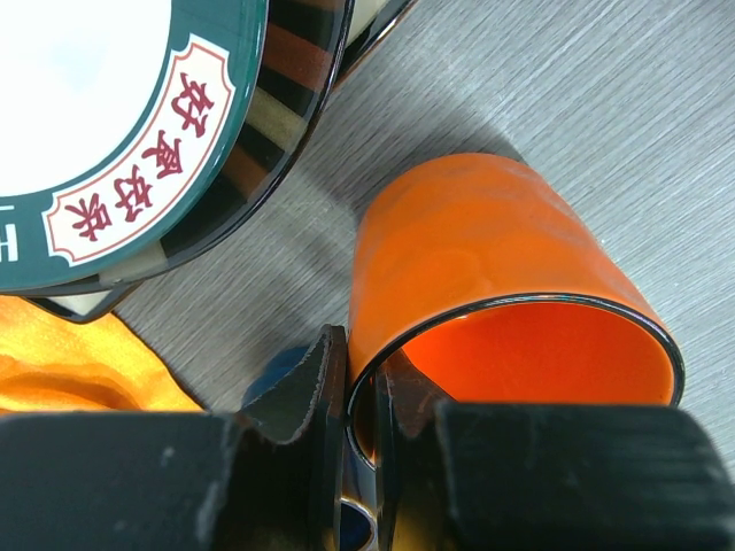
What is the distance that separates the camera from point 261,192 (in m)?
0.141

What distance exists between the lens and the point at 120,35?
0.394ft

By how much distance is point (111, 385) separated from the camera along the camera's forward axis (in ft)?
0.739

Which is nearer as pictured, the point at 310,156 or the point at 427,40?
the point at 427,40

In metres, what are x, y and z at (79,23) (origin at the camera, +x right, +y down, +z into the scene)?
(-0.077, -0.068, 0.119)

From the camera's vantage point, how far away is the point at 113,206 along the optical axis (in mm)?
140

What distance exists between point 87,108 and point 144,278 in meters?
0.056

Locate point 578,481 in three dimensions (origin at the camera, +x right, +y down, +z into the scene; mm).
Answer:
(15, 14, 31)

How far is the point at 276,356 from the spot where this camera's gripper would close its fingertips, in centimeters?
8.9

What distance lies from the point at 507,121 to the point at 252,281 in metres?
0.124

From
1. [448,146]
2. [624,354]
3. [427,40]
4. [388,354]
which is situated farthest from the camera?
[448,146]

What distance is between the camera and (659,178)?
7.14 inches

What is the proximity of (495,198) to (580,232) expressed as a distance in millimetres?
24

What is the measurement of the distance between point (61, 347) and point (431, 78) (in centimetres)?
19.8

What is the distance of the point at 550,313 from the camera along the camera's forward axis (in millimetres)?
168

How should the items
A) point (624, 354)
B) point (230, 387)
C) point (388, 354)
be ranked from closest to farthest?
point (388, 354) < point (624, 354) < point (230, 387)

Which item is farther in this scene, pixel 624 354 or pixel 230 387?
pixel 230 387

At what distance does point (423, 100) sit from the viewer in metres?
0.161

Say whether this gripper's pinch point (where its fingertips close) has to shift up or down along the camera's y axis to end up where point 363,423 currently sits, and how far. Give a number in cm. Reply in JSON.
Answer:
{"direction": "down", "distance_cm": 2.0}

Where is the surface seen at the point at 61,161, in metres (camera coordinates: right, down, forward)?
(-0.095, -0.036, 0.138)

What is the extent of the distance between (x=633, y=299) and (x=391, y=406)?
0.061 m

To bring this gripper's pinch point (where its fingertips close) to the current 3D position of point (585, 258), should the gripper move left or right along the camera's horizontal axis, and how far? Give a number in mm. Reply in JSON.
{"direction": "right", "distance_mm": 54}

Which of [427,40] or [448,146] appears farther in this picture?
[448,146]

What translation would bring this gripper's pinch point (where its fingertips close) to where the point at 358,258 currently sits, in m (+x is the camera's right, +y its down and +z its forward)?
(0.000, -0.025, 0.001)

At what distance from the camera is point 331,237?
19.0 centimetres

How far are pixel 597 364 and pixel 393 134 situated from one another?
105 mm

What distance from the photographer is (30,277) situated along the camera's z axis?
0.480ft
